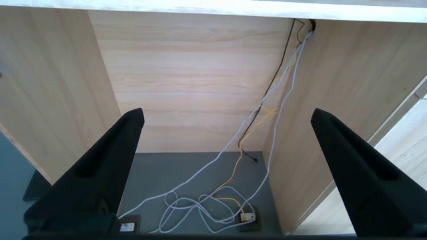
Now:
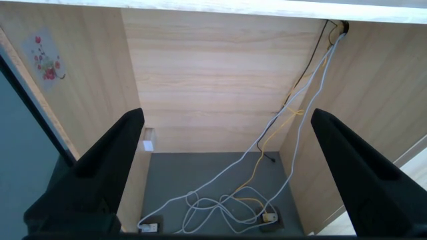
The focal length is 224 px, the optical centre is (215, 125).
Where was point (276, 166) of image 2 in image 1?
[258, 165]
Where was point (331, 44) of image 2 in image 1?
[299, 42]
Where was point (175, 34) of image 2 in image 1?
[144, 34]
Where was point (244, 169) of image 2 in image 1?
[225, 168]
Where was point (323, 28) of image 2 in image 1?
[291, 26]
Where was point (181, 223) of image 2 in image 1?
[158, 222]
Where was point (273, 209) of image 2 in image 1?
[252, 208]
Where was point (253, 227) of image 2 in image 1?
[231, 226]
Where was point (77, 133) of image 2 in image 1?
[23, 128]
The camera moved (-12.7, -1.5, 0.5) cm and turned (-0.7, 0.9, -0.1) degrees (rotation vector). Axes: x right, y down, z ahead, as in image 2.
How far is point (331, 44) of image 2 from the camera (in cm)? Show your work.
Same point in image 1: (299, 42)
Lens distortion: small
Corrected for the turn = (299, 42) rotated by (0.7, -0.9, 0.1) degrees = (296, 40)
Parallax in x = 296 - 331 = -35 px
Pixels from centre = 296 - 215 = 81 px
Depth = (focal length * move right - pixels from centre * move ahead) / parallax = (224 * (-12.7) - 81 * 0.5) / (-35) = (-2844.8 - 40.5) / (-35) = -2885.3 / (-35) = 82.4 cm
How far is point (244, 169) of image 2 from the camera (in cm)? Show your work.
Same point in image 1: (225, 168)
Lens distortion: small
Corrected for the turn = (225, 168) rotated by (0.7, -0.9, 0.1) degrees = (221, 165)
Parallax in x = 221 - 244 = -23 px
Pixels from centre = 221 - 215 = 6 px
Depth = (focal length * move right - pixels from centre * move ahead) / parallax = (224 * (-12.7) - 6 * 0.5) / (-23) = (-2844.8 - 3) / (-23) = -2847.8 / (-23) = 123.8 cm
